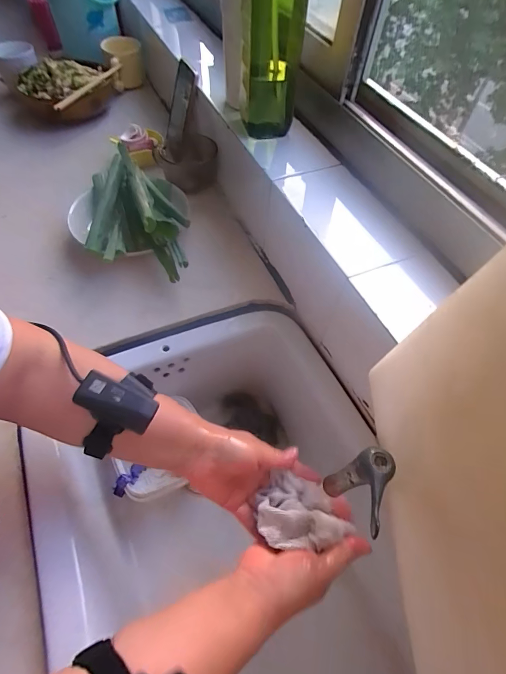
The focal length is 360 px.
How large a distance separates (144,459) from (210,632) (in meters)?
0.15

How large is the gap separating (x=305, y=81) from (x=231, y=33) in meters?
0.13

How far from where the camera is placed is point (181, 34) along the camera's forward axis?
1029 millimetres

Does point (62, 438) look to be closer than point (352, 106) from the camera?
Yes

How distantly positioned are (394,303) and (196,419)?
316 millimetres

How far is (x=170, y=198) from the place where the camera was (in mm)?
624

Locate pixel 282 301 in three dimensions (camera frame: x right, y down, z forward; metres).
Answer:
(0.048, -0.056, 0.578)

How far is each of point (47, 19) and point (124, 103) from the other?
32.2 cm

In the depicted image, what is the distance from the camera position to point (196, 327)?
54.2cm

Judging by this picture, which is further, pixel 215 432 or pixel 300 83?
pixel 300 83

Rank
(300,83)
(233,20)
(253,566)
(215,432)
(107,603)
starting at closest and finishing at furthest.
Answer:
(253,566), (215,432), (107,603), (233,20), (300,83)

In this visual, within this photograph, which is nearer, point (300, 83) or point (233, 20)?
point (233, 20)

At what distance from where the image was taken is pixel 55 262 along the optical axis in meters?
0.60

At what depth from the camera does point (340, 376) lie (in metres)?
0.50

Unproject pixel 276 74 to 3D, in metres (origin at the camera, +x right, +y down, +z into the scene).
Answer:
(0.033, -0.369, 0.508)

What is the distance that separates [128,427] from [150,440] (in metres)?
0.04

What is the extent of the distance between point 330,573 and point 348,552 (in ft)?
0.08

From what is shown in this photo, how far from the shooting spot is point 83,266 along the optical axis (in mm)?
606

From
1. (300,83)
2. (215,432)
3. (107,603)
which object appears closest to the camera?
(215,432)

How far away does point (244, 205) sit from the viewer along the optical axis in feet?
2.39

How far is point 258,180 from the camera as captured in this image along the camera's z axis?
0.69 metres

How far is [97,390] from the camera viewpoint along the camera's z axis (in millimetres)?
316

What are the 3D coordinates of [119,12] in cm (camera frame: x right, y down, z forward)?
(-33.5, -81.9, 91.0)
